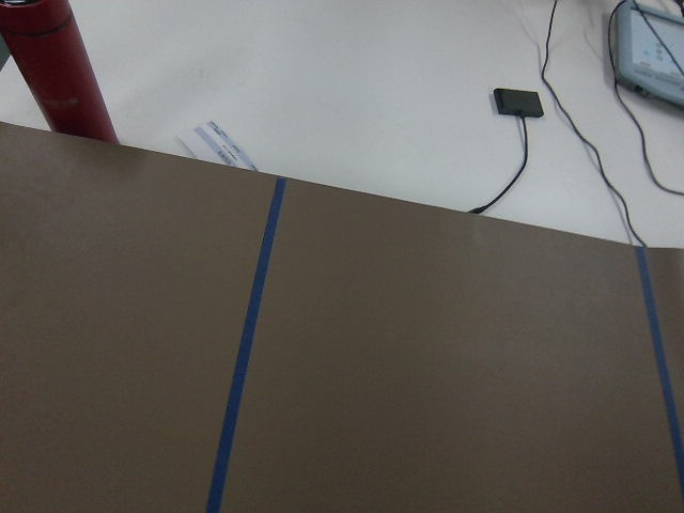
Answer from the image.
Q1. Would you say the point at (301, 477) is behind the point at (341, 195), depth-wise, from the camera's view? Format: JSON
A1. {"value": false}

Q2. Would you say the point at (412, 294) is behind the point at (558, 198), depth-wise, from the camera's view? Format: JSON
A2. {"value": false}

Q3. Would you say the point at (211, 177) is behind the point at (302, 16), depth-wise, from the camera's view? Format: JSON
A3. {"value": false}

Q4. Depth to the point at (219, 340), please. (in inches) A rough figure will do. Format: JSON
A4. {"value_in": 17}

Q5. How far is the point at (211, 177) away from the point at (412, 294)? (in inches) A rough figure will do. Format: JSON
A5. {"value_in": 9}

